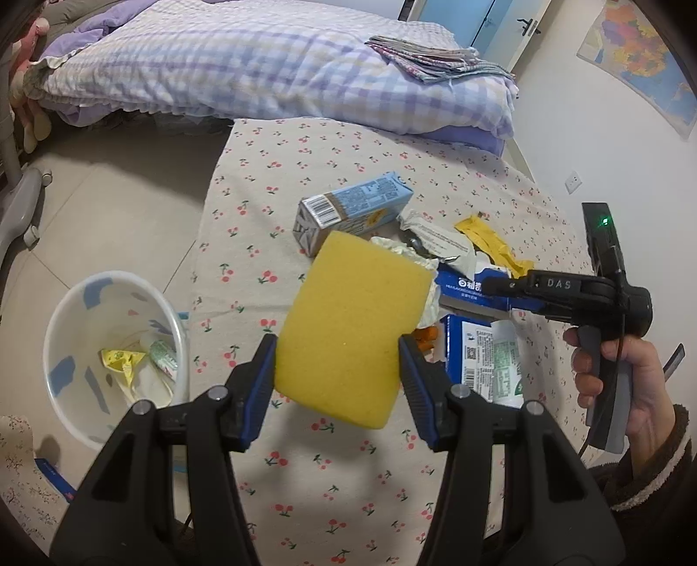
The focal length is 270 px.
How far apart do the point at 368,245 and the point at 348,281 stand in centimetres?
2.3

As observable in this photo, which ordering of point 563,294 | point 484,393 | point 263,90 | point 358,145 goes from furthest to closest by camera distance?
1. point 263,90
2. point 358,145
3. point 484,393
4. point 563,294

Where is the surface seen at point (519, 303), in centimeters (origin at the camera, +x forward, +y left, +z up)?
(24.6, -20.0, -3.3)

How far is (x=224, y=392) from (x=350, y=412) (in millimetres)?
55

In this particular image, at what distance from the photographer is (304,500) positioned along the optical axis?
149 mm

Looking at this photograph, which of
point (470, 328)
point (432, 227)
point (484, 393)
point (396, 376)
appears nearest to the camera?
point (396, 376)

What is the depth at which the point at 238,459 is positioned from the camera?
0.16 m

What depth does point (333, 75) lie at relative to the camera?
35.8 cm

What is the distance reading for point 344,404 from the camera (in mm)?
103

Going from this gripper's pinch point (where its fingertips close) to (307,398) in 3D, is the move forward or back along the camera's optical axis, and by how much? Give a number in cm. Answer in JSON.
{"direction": "back", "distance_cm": 2.6}

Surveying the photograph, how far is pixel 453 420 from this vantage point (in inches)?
2.55

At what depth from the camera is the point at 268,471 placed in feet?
0.52

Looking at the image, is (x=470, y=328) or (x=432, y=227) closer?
(x=470, y=328)

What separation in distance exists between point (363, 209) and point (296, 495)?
245mm

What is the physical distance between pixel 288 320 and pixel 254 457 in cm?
13.5

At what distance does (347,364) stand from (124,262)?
654 mm

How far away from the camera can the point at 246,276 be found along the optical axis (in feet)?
0.77

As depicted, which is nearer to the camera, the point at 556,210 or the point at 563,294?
the point at 563,294

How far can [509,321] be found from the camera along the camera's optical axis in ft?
0.75

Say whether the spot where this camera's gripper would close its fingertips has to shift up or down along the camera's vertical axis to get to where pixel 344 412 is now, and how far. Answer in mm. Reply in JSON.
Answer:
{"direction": "down", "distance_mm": 23}

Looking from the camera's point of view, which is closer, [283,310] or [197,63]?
[283,310]

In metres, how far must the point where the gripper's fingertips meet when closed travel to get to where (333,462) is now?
0.12

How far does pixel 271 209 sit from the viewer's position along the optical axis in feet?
0.88

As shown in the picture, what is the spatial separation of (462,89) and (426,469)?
0.48 m

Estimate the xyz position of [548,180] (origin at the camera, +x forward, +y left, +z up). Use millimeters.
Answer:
(977, -1056, 472)

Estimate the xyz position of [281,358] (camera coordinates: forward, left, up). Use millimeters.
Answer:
(110, 25, -37)

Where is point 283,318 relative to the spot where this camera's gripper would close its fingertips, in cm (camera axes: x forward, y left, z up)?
(8.9, 4.5, -0.2)
